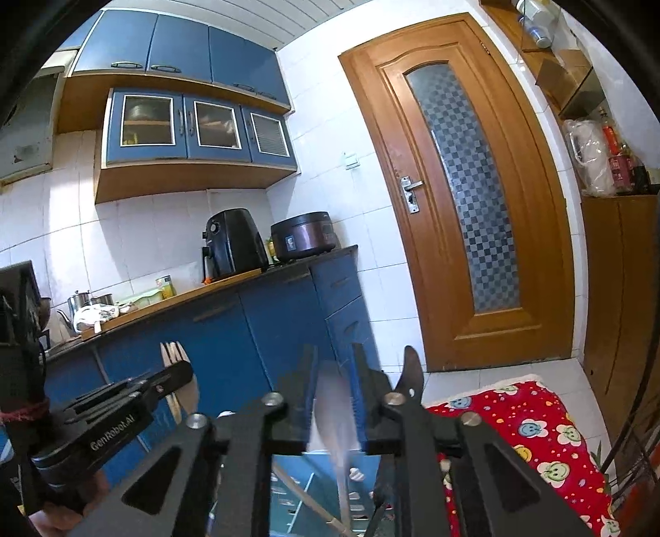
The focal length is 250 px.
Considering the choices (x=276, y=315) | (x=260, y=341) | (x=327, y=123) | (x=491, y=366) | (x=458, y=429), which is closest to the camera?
(x=458, y=429)

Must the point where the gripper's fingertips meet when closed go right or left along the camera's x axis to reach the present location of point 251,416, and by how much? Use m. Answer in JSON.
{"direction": "left", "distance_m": 0.026}

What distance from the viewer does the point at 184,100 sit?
0.77 meters

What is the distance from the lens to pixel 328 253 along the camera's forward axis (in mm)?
1160

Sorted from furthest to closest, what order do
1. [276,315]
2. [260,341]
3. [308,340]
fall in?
[308,340] → [276,315] → [260,341]

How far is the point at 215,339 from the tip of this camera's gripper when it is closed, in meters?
0.63

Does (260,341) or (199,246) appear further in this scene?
(199,246)

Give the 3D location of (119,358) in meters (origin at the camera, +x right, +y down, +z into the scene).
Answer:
(-0.487, 0.165, 0.414)

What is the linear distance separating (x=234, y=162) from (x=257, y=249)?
0.44 metres

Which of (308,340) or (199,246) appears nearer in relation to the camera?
(308,340)

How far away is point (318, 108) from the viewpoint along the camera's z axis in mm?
1229

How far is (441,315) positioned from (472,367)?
0.35 meters

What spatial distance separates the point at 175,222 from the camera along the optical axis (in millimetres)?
1042

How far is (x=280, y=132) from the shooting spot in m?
1.30

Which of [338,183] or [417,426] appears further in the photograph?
[338,183]

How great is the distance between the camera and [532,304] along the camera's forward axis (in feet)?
3.06

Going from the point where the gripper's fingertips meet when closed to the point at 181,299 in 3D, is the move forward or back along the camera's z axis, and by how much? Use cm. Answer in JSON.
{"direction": "forward", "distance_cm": 43.8}

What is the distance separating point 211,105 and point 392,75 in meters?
0.93

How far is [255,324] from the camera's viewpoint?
2.563ft

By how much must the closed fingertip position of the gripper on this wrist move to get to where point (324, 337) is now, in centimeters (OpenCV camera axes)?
(-3.1, 18.1, 94.3)

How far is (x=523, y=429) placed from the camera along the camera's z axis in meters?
0.20

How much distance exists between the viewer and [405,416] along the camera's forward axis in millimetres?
70

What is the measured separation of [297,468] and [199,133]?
1.20 m

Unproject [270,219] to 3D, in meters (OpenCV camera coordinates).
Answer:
(-0.397, -0.442, 1.600)

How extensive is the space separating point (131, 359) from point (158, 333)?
0.327 feet

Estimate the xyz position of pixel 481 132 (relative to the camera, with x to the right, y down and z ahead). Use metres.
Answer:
(0.696, -0.713, 0.854)

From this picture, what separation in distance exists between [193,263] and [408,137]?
1215 mm
